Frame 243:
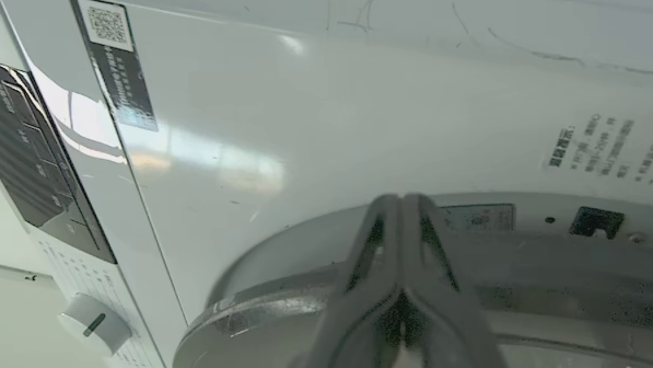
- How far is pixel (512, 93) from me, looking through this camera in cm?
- ~19.3 centimetres.
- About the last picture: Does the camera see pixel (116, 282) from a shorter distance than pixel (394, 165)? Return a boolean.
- False
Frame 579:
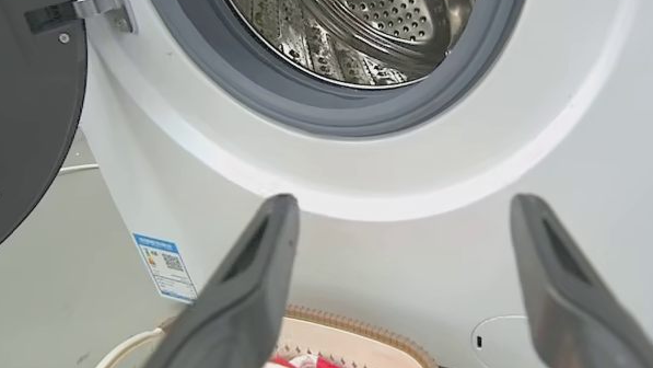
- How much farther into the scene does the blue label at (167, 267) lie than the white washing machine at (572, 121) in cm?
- ~35.4 centimetres.
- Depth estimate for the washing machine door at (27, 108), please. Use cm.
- ~50.0 centimetres.
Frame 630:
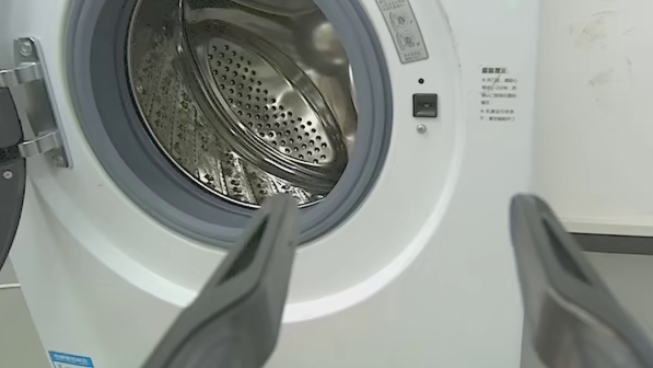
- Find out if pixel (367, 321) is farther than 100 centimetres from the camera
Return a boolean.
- False
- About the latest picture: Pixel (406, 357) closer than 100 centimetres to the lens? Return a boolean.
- True
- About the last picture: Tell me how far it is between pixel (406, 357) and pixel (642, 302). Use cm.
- ~59.7 centimetres.
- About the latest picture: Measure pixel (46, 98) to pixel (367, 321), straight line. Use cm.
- ~41.5 centimetres.
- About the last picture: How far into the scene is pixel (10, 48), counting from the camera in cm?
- ~59.5 centimetres.
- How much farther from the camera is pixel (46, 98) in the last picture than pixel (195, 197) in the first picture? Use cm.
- 32.4 centimetres.
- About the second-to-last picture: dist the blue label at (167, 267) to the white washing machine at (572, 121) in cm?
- ~54.4 centimetres.
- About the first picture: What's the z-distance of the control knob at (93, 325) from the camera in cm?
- ~43.0 centimetres.
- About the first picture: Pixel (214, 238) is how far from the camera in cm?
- ~30.6 centimetres.
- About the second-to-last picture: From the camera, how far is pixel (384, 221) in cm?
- ~50.9 centimetres.
